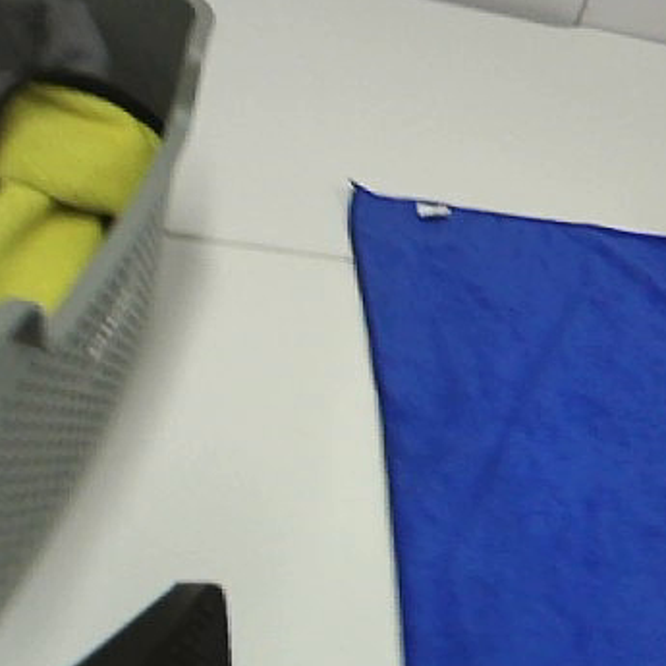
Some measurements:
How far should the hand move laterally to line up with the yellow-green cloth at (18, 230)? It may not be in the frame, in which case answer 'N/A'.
201 millimetres left
